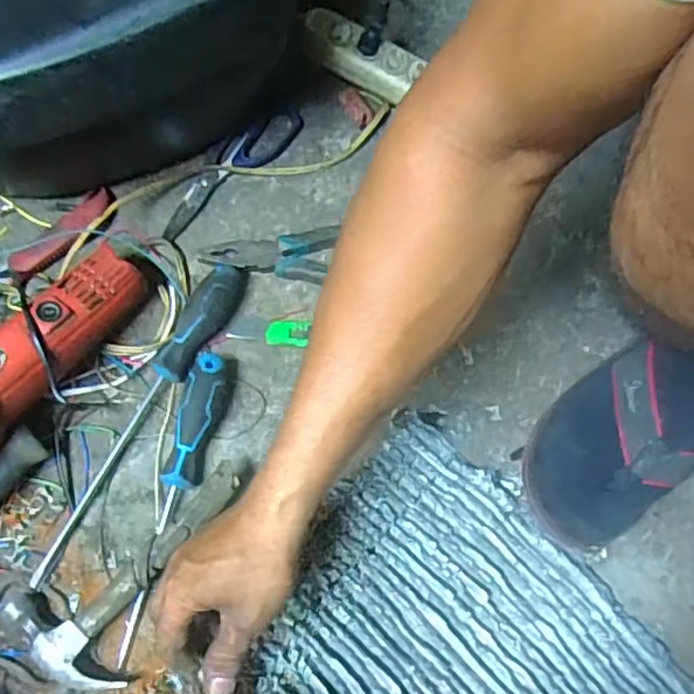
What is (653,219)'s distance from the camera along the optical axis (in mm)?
226

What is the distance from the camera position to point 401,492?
55.7cm

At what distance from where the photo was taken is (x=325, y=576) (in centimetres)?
51.4

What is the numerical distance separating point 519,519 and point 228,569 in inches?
10.31

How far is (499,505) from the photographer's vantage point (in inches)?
21.81

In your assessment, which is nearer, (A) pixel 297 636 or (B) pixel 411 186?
(B) pixel 411 186

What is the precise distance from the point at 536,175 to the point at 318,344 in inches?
5.54

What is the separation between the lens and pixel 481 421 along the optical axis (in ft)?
1.96

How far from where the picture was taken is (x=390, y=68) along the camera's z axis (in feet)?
2.21

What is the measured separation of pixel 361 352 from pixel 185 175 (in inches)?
14.13

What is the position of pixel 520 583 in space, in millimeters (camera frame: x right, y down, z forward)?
(133, 183, 528)

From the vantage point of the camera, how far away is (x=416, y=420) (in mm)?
588

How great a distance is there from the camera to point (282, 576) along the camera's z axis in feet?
1.31

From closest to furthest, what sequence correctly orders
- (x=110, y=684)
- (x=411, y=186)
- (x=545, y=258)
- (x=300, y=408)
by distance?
1. (x=411, y=186)
2. (x=300, y=408)
3. (x=110, y=684)
4. (x=545, y=258)

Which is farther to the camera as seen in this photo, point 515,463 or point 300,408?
point 515,463

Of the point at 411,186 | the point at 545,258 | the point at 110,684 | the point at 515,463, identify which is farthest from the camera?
the point at 545,258

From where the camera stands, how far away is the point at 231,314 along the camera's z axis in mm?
607

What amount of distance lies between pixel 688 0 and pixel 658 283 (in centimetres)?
8.8

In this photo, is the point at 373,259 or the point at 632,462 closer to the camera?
the point at 373,259

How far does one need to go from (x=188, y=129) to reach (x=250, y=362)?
0.21 meters

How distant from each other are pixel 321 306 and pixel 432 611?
10.15 inches

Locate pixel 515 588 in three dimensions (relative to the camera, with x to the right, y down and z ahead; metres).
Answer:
(0.129, 0.186, 0.525)

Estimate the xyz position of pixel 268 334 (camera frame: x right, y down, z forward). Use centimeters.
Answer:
(-7.0, -1.0, 60.7)
